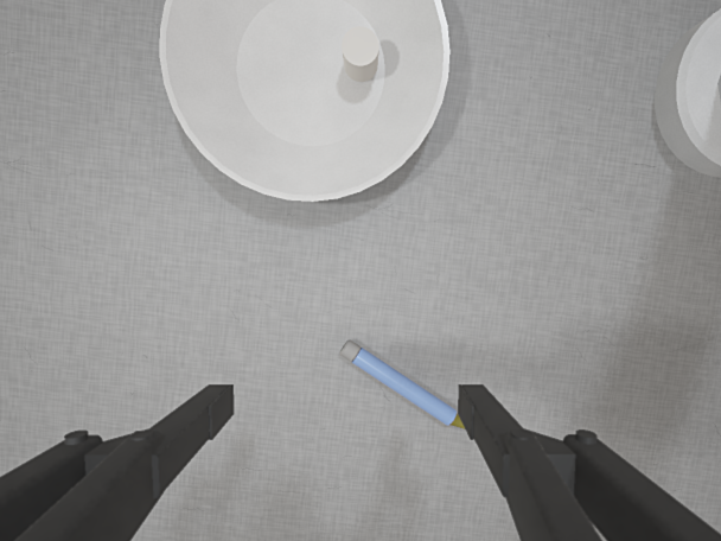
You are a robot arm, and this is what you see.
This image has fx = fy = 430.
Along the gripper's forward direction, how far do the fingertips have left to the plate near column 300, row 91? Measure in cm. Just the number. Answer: 10.0
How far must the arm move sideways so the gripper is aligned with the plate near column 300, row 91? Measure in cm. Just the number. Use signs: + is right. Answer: -3.1
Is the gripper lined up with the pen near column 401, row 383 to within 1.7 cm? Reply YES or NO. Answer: NO
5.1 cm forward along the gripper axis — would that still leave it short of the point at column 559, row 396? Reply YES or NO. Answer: YES
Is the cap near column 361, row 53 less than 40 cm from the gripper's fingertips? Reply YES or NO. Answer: YES
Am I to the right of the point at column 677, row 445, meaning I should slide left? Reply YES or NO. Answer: NO
